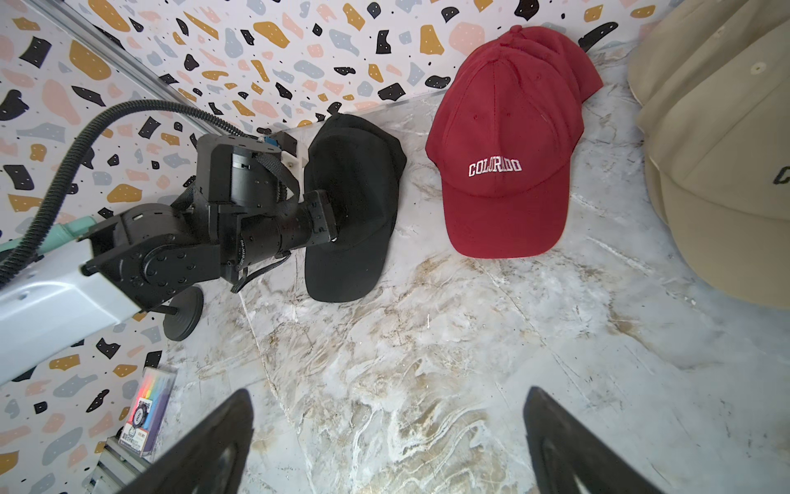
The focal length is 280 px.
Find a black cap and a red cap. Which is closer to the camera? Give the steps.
Black cap: at (355, 167), depth ≈ 45.6 cm
Red cap: at (508, 126), depth ≈ 33.9 cm
Depths: 33.9 < 45.6
Closer: red cap
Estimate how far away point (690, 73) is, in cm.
28.9
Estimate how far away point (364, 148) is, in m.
0.451
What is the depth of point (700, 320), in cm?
26.9
